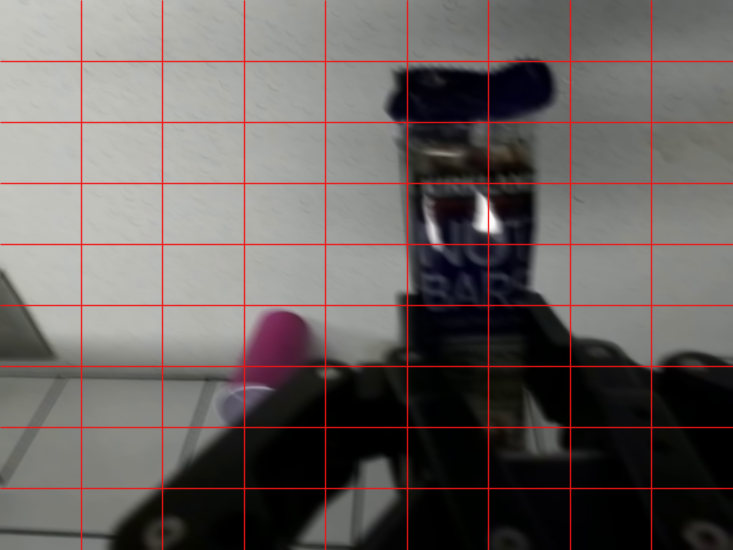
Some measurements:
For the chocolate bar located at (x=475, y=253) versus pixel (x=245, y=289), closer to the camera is the chocolate bar located at (x=475, y=253).
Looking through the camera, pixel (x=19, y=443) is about 26.3 in away.
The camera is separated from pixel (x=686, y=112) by 17.5 in.
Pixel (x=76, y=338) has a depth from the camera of 27.2 in.
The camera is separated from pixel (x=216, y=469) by 3.6 in.
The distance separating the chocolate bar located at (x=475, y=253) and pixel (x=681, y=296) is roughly 20.6 in.
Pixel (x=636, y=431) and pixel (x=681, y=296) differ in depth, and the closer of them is pixel (x=636, y=431).
